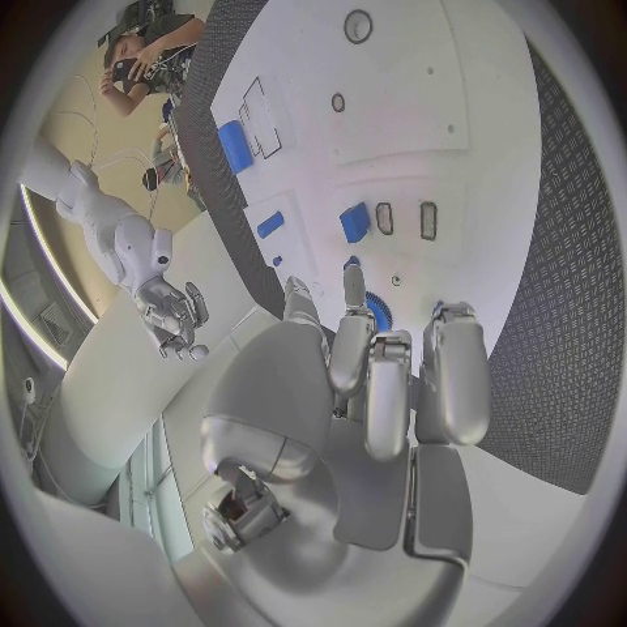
Of the surface at (260, 222) and the surface at (446, 293), which is a longer way from the camera?
=> surface at (260, 222)
How much more depth does the surface at (251, 221) have than the surface at (396, 227) (cm)? Just the number.
=> 14.6
What's the camera's distance to the surface at (388, 186) (cm)? Just the number.
=> 11.5
What is the distance between the camera and the surface at (337, 278) (cm)? Just the number.
=> 22.4
Tell me the distance from the viewpoint to the surface at (259, 203). [cm] Just the number.
=> 23.9
